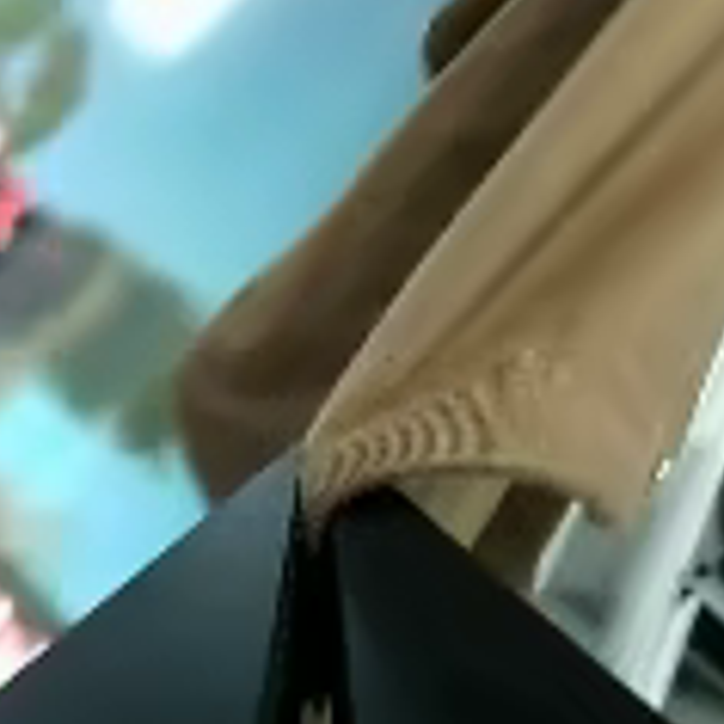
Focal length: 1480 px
* **the point at (82, 242) z-depth:** 685mm
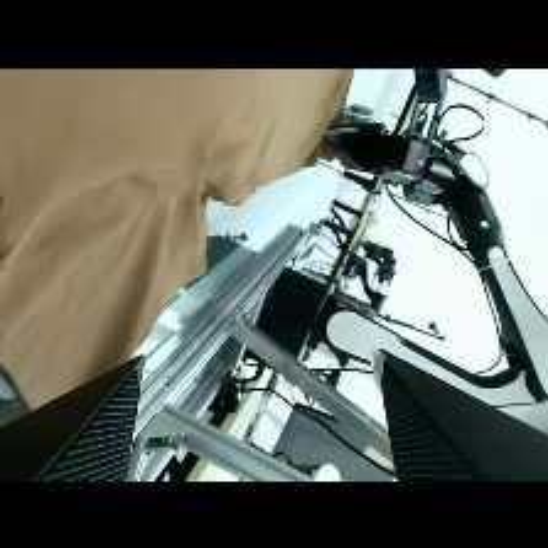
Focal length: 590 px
* **the point at (212, 116) z-depth:** 337mm
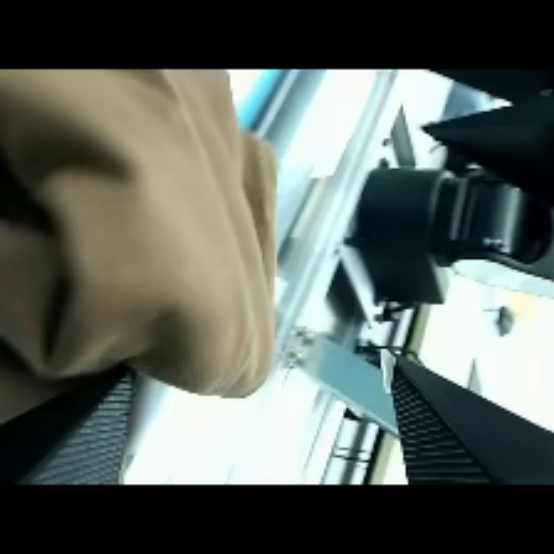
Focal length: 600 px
* **the point at (483, 374) z-depth:** 1111mm
